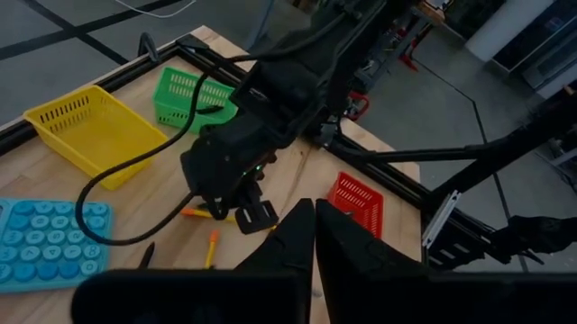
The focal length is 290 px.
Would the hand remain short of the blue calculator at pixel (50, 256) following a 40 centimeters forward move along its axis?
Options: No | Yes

No

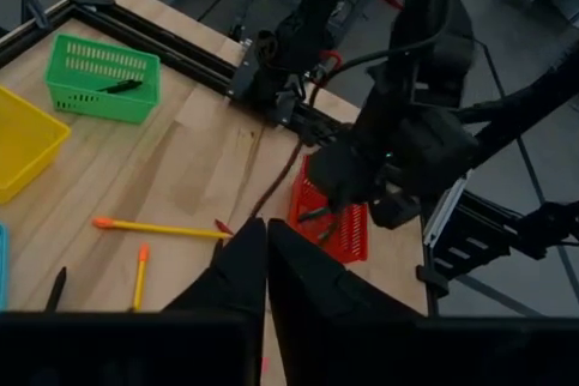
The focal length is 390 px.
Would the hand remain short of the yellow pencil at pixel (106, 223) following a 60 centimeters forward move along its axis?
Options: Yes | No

No

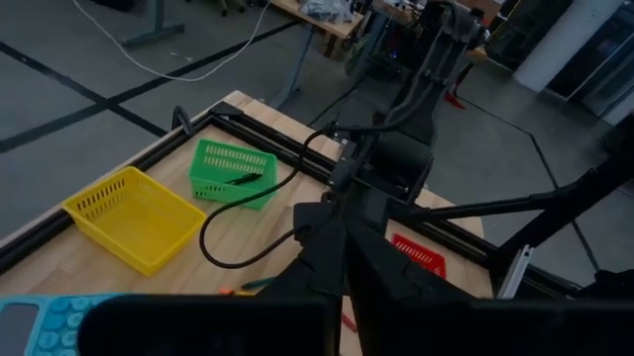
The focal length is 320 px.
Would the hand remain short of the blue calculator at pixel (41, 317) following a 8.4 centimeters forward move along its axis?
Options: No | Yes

Yes

